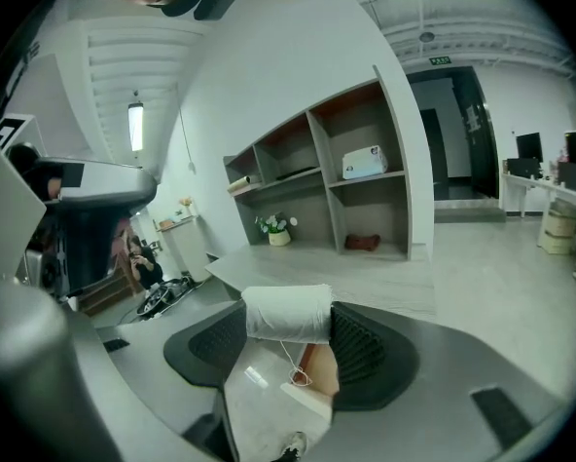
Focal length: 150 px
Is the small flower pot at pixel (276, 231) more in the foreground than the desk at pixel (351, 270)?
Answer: no
